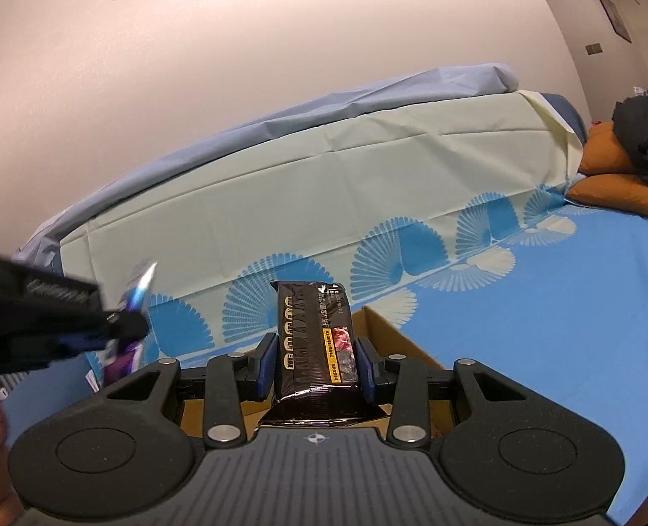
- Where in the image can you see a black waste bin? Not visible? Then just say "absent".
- absent
- Point to the dark snack pack. Not visible? Then just say "absent".
- (316,336)
